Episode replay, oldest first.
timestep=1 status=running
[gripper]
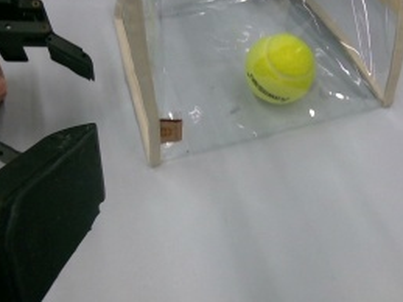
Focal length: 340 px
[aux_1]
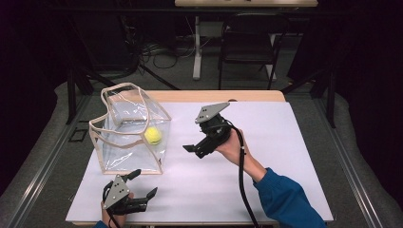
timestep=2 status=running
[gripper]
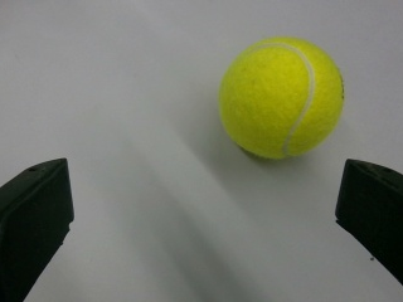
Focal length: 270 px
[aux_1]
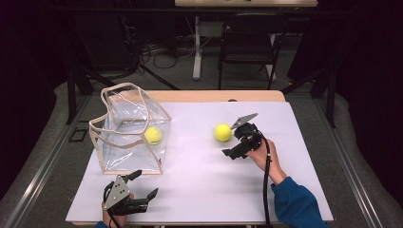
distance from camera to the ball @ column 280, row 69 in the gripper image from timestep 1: 30.0 cm
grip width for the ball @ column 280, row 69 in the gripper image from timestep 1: 6.2 cm
